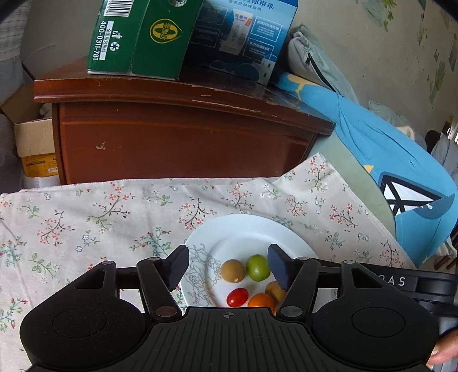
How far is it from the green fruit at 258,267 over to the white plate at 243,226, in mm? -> Roughly 80 mm.
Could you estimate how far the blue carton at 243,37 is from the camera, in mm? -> 392 mm or so.
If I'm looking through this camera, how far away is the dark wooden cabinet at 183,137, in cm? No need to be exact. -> About 29 cm from the camera.
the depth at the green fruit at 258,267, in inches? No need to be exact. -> About 9 in.
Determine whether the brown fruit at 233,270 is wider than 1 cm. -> Yes.
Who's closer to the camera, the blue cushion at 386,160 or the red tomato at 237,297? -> The red tomato is closer.
